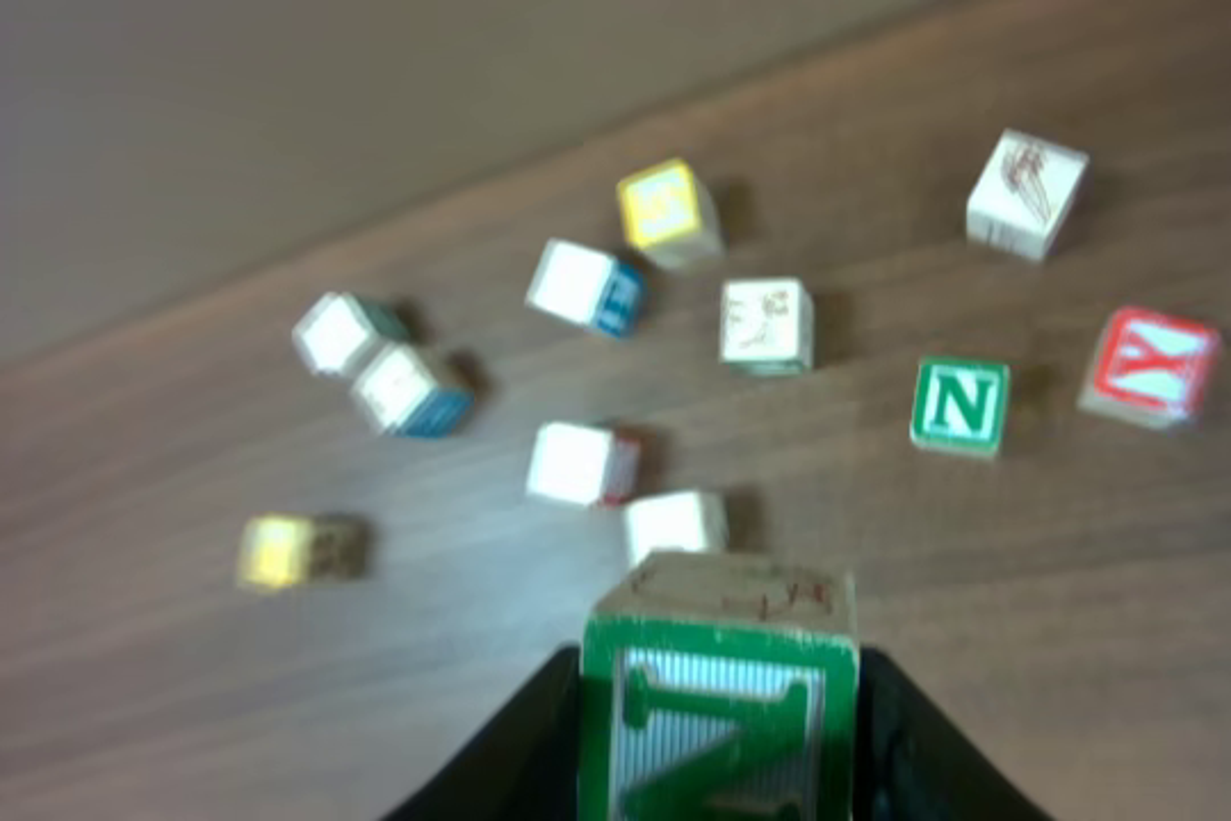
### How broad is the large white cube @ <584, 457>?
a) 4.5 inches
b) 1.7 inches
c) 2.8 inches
b

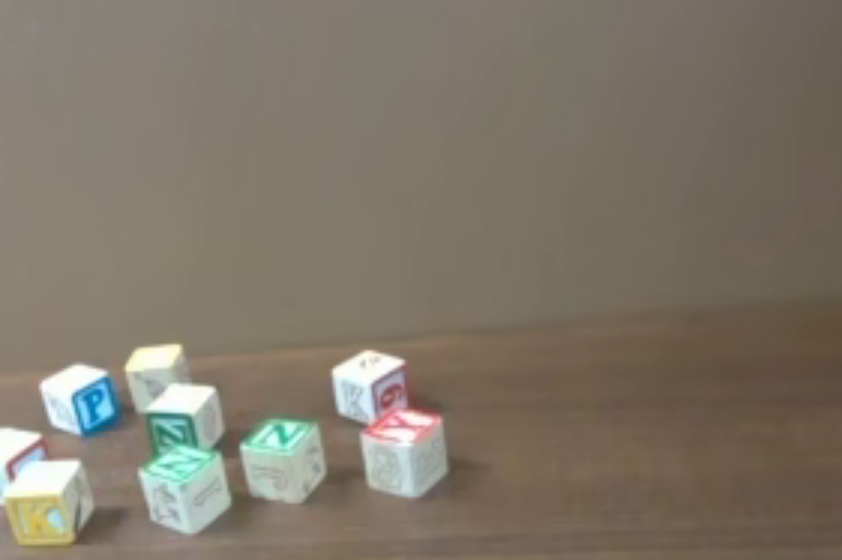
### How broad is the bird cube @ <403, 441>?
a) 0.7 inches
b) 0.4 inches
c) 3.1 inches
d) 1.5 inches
d

